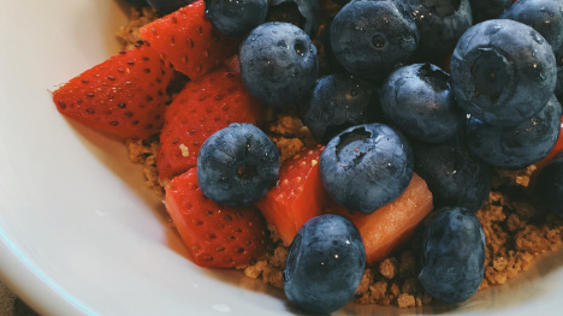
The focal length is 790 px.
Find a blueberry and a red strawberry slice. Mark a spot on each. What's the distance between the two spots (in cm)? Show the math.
Blueberry: pixel (503, 72), depth ~ 11.6 cm
Red strawberry slice: pixel (119, 94), depth ~ 13.8 cm
Offset across the image ~ 6.4 cm
Depth offset = 13.8 - 11.6 = 2.2 cm
Straight-line distance = sqrt(offset across the image**2 + depth offset**2) = sqrt(6.4**2 + 2.2**2) = 6.8 cm
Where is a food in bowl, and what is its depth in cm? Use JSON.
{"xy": [367, 53], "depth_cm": 13.0}
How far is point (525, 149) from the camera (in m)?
0.126
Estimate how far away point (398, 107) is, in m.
0.126
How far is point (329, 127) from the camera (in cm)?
13.3
